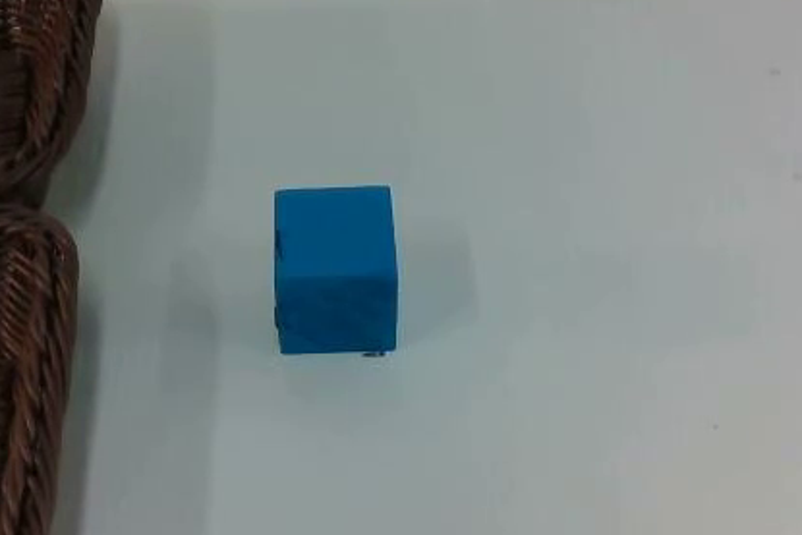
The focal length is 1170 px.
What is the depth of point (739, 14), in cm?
61.2
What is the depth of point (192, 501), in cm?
44.5
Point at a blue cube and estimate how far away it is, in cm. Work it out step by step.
Location: (333, 267)
Edges: (335, 188), (338, 352)
Apparent span = sqrt((338 - 335)^2 + (352 - 188)^2) = 164 px
Actual span ≈ 6.7 cm
Depth = focal length * actual span / apparent span = 1170 * 6.7 / 164 = 47.8 cm
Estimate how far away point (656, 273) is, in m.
0.50
